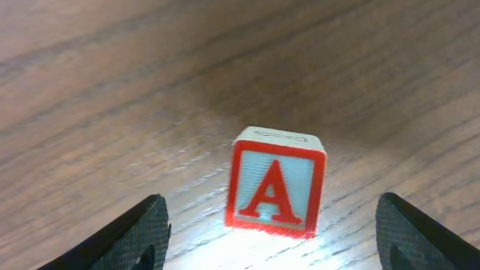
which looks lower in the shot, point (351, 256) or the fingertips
Point (351, 256).

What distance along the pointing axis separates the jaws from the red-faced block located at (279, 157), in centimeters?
0.9 centimeters forward.

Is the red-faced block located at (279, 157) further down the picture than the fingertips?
No.

